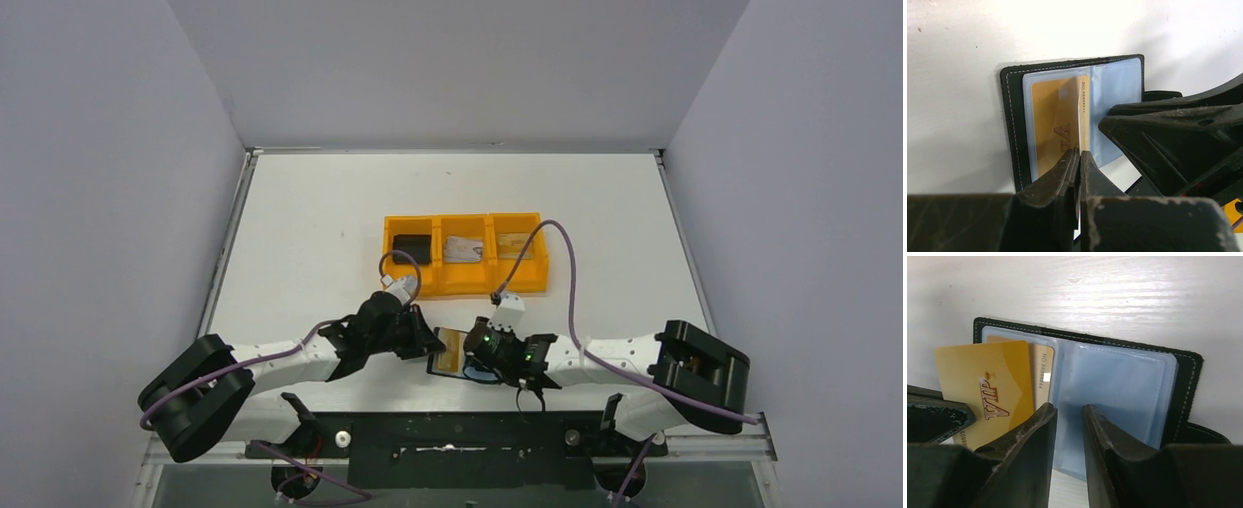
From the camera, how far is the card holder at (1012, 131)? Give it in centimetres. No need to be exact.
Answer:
15
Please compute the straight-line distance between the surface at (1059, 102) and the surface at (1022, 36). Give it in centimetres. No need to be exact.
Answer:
5
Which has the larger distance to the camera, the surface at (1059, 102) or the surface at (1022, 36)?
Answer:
surface at (1059, 102)
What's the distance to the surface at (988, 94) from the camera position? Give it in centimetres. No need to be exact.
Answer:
14
